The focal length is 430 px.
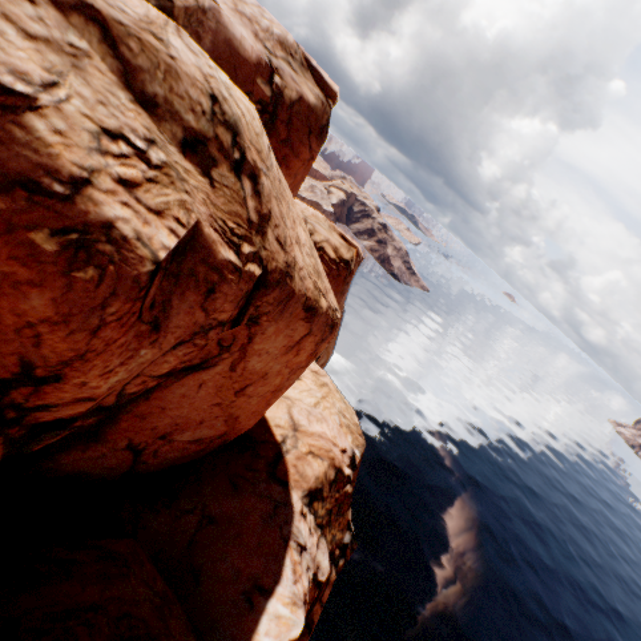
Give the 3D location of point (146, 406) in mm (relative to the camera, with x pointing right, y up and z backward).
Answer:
(-5204, -2587, -12549)

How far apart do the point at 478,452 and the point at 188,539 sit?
227 feet

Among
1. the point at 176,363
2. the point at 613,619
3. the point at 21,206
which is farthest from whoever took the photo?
the point at 613,619

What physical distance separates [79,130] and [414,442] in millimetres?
61997

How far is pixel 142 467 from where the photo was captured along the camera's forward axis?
1477cm

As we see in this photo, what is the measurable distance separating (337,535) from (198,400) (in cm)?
1099

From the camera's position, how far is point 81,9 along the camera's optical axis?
7808 mm

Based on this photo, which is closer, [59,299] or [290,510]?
[59,299]

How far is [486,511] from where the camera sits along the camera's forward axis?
199 ft

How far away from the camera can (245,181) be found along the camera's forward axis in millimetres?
11130

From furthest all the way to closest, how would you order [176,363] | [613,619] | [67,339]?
[613,619]
[176,363]
[67,339]

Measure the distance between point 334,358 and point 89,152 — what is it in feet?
197

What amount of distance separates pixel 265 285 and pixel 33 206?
6.64 meters

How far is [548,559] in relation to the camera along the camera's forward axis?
62.0m

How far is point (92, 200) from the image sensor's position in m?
6.69

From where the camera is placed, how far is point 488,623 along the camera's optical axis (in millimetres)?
43395

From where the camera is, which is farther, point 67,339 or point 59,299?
point 67,339

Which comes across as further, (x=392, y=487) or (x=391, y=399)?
(x=391, y=399)

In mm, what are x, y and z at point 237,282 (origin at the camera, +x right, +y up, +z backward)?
(-1978, 881, -10078)

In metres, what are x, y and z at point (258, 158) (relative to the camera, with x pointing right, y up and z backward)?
(-1.76, 4.55, -12.16)

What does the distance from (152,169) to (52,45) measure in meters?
2.30

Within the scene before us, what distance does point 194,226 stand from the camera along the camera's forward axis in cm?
882

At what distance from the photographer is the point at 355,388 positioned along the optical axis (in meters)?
63.1
